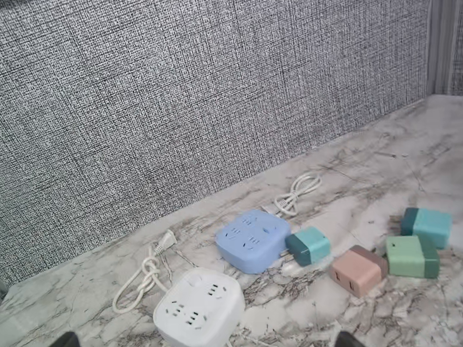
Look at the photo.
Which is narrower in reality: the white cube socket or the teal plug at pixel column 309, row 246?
the teal plug

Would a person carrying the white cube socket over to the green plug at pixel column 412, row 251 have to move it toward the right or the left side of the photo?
right

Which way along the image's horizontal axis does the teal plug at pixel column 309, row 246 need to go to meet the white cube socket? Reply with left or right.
left

